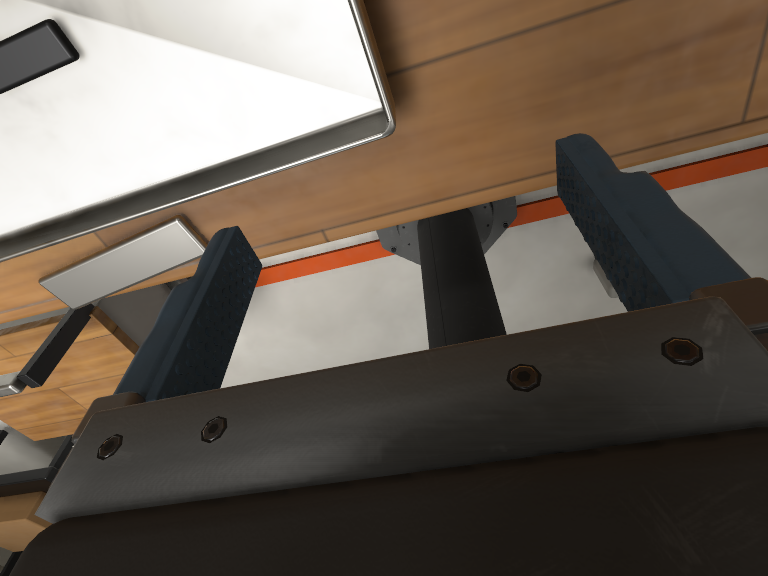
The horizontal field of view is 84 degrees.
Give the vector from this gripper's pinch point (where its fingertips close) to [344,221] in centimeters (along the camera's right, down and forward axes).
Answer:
(-4.2, -3.8, 27.4)

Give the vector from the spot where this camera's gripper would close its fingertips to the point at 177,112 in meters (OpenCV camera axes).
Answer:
(-0.172, -0.115, 0.199)

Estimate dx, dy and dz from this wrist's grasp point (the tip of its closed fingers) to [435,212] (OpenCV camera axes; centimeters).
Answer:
(4.7, -4.6, 26.7)

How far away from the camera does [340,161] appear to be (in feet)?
1.260

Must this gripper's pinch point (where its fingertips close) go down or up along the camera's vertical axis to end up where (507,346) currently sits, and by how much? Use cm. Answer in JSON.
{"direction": "down", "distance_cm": 3.7}

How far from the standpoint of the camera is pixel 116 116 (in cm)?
35.3

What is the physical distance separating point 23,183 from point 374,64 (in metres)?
0.344

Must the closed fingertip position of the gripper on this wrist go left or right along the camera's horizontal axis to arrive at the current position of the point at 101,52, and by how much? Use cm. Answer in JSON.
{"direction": "left", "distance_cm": 21.5}

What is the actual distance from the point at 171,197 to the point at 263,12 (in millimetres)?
164

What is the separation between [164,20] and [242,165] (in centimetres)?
11.1

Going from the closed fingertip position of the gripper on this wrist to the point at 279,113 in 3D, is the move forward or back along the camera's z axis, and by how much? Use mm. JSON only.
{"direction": "forward", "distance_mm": 199}

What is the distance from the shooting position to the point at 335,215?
421mm

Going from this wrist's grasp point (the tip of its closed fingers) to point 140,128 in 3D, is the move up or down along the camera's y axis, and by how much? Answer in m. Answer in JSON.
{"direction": "up", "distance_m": 0.106}

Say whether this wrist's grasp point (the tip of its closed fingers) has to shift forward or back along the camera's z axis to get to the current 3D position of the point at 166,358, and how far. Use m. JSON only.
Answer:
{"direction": "back", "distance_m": 0.041}

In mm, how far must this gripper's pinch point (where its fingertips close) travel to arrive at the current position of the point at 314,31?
232

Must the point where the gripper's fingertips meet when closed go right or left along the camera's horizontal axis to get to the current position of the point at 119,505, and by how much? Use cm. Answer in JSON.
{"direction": "left", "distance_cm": 4.4}

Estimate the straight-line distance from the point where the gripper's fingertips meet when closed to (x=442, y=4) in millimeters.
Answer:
235

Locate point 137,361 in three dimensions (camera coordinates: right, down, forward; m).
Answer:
(-0.064, 0.019, 0.112)

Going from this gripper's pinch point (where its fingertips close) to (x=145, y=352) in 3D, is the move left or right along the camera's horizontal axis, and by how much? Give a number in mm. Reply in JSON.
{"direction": "left", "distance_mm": 66}

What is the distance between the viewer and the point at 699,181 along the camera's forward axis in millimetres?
1320
